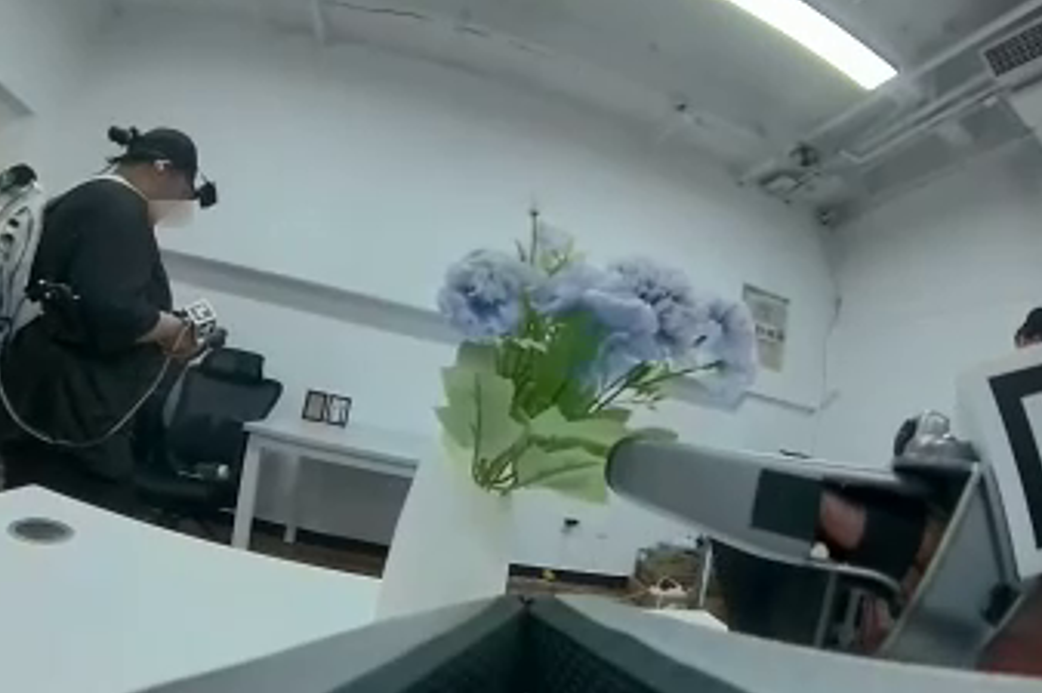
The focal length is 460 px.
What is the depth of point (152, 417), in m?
2.014
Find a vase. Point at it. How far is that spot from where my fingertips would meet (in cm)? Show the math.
Where the fingertips would meet: at (557, 593), depth ≈ 11.0 cm
Vase: at (451, 540), depth ≈ 23.3 cm
Forward = object depth - fingertip depth = 23.3 - 11.0 = 12.3 cm
Right of the fingertips ≈ -4.6 cm
Down from the fingertips ≈ 3.1 cm
Straight-line distance = √(forward² + right² + down²) = √(12.3² + (-4.6)² + 3.1²) = 13.5 cm
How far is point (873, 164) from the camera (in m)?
2.788
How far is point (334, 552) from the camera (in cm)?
247.3
